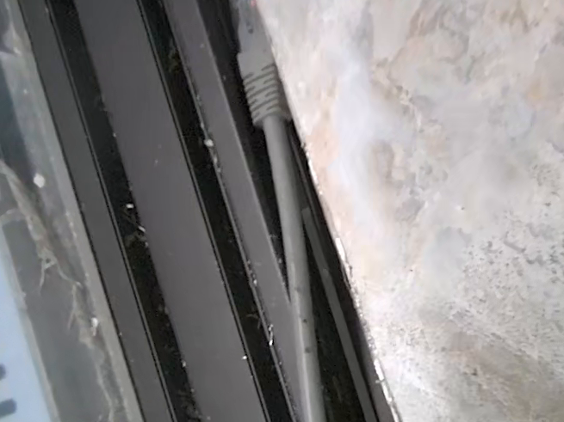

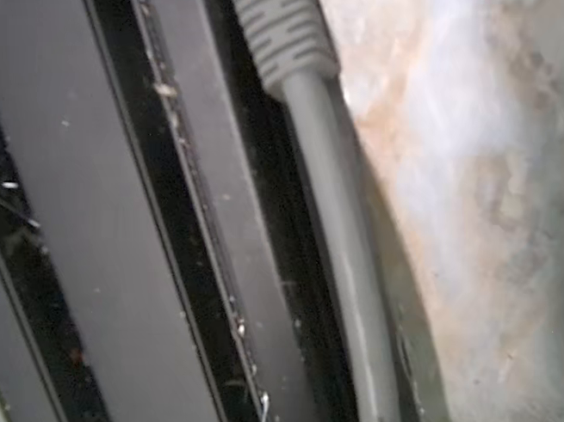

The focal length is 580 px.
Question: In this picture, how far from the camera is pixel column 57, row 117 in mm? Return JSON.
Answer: {"result_mm": 105}

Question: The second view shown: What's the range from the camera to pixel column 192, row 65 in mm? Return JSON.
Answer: {"result_mm": 100}

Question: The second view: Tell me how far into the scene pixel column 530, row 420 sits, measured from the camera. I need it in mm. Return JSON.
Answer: {"result_mm": 98}

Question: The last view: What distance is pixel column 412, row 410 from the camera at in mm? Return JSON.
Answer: {"result_mm": 102}

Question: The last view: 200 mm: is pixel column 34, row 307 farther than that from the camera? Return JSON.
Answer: {"result": false}

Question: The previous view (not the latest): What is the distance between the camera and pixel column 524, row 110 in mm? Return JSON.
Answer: {"result_mm": 149}

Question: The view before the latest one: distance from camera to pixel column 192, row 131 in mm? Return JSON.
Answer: {"result_mm": 189}

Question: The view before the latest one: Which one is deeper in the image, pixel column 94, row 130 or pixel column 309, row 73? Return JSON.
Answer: {"result": "pixel column 94, row 130"}

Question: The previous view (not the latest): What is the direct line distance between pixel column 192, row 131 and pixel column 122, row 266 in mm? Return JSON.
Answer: {"result_mm": 45}

